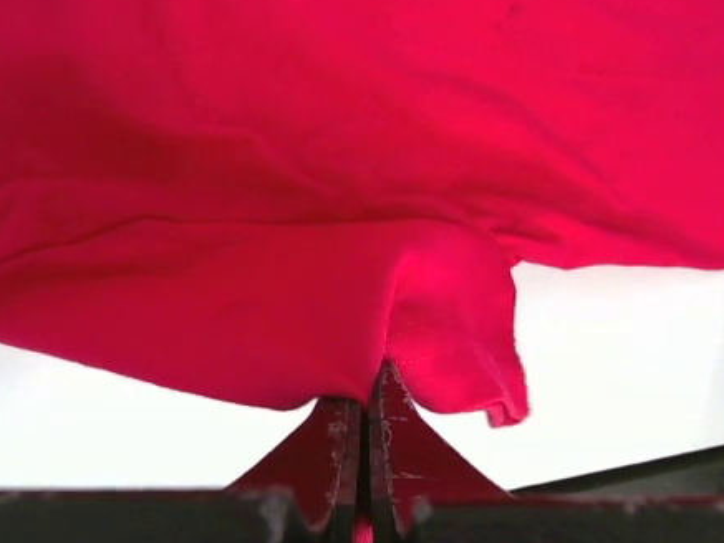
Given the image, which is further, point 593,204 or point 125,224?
point 593,204

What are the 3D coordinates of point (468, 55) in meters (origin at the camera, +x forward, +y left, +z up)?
(0.268, -0.044, 0.088)

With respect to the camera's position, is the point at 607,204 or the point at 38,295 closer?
the point at 38,295

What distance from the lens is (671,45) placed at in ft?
1.024

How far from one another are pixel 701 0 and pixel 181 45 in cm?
24.7

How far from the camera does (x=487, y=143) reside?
0.280 meters

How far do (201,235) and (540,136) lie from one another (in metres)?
0.158

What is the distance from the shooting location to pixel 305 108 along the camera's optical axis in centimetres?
24.4

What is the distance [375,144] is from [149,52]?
0.089m

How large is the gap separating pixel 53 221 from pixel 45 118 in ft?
0.107

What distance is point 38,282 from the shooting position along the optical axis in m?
0.205

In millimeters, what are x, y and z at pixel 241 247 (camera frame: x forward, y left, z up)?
(223, 41, 8)

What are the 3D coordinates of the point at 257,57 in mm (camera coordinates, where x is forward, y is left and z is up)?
(231, 37, 75)

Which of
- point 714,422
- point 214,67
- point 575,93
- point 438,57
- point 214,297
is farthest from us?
point 714,422

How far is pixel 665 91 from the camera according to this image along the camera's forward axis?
1.047 feet

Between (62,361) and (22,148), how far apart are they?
78 mm

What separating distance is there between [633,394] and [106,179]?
317 millimetres

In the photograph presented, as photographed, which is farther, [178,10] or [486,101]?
[486,101]

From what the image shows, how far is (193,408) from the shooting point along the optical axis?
264 mm

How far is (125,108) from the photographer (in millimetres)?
218

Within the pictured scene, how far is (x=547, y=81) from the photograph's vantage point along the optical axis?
0.945ft

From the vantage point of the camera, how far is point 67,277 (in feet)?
0.682

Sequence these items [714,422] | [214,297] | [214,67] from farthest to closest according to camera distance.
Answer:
1. [714,422]
2. [214,67]
3. [214,297]
